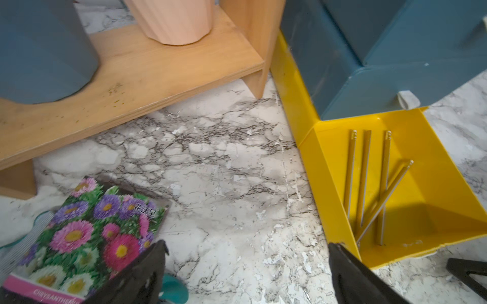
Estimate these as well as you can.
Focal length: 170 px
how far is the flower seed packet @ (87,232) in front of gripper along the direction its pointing 2.9 in.
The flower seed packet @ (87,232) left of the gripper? yes
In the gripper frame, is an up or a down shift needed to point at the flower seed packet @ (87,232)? Down.
